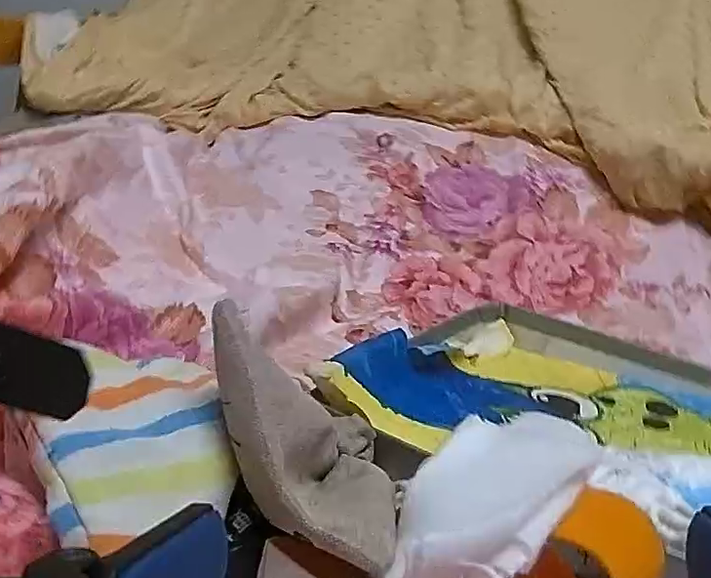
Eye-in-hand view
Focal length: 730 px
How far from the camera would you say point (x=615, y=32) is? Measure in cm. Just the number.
91.6
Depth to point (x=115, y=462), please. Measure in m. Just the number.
0.236
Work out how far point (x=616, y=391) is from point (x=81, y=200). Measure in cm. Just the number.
40.8
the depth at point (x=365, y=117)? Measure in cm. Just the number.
83.6
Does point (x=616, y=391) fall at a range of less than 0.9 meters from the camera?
Yes.
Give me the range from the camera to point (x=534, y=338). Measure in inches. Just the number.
21.7
